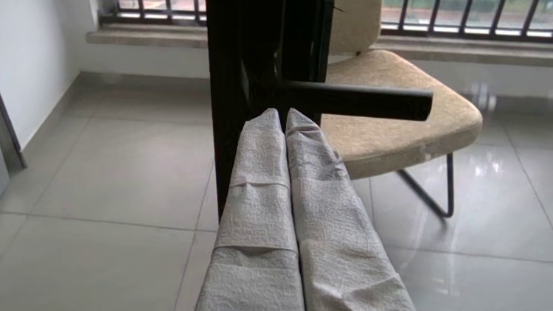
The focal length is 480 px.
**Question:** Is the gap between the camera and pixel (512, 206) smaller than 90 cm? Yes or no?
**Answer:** No

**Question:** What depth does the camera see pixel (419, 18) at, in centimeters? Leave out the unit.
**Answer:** 203

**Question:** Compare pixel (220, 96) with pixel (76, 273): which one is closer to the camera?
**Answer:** pixel (220, 96)

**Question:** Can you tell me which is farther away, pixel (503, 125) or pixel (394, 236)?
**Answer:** pixel (503, 125)

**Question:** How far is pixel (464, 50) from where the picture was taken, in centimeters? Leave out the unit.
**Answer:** 198

